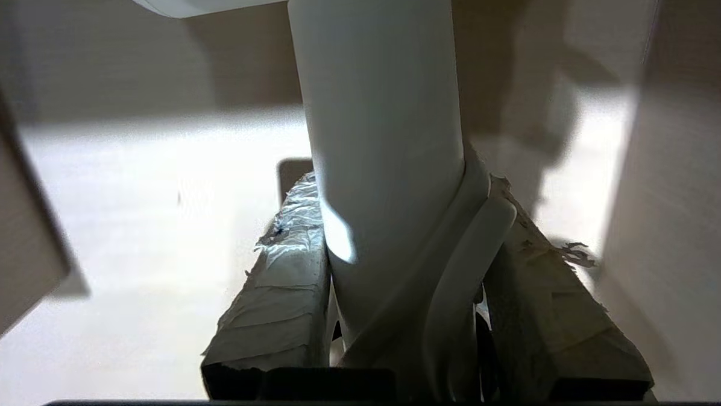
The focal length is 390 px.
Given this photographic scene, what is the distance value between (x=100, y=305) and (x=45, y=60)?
117mm

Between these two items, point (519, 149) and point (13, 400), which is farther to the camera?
point (13, 400)

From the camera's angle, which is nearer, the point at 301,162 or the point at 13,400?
the point at 301,162

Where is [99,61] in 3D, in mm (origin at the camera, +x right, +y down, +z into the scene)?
(-96, -52, 144)

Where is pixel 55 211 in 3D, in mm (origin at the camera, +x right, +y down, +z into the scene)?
(-134, 4, 172)

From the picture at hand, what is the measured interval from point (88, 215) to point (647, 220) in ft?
0.780

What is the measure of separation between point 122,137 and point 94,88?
0.065 ft

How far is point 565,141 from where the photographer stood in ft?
0.518

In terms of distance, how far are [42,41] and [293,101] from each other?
0.297ft

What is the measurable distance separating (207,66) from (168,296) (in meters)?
0.115

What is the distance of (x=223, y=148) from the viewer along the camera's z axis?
0.160 metres

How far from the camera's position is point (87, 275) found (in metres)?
0.187

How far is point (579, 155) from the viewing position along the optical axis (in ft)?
0.527

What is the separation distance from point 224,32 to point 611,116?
6.04 inches

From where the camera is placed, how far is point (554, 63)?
143 mm

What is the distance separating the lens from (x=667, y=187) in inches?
5.50

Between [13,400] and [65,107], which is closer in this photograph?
[65,107]

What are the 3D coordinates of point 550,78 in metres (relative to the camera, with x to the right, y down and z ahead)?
(0.074, -0.048, 0.146)

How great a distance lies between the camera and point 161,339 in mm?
207

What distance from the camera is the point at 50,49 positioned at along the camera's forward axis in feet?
0.465

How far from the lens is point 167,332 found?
8.03 inches
